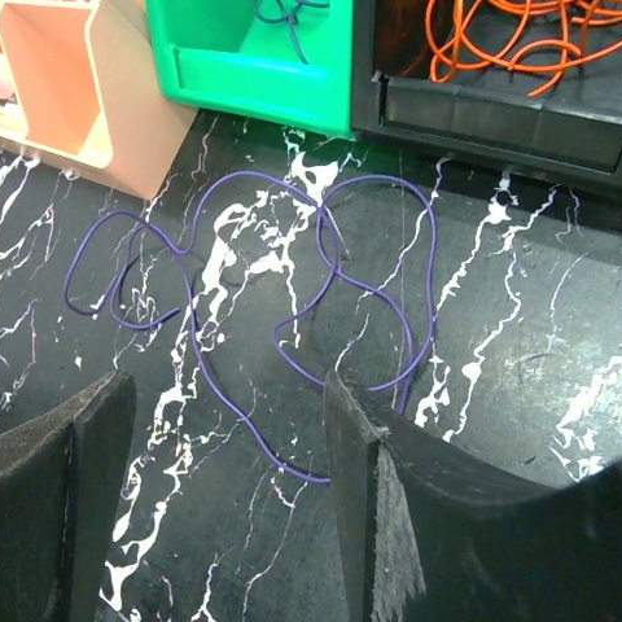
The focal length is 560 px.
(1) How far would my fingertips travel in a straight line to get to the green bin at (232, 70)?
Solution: Roughly 7.4 inches
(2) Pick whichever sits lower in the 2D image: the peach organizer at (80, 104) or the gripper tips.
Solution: The gripper tips
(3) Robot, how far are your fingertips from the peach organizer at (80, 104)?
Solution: Roughly 11.4 inches
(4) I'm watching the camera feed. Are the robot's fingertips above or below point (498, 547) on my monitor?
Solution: Above
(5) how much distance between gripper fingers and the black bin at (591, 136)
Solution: Roughly 6.0 inches
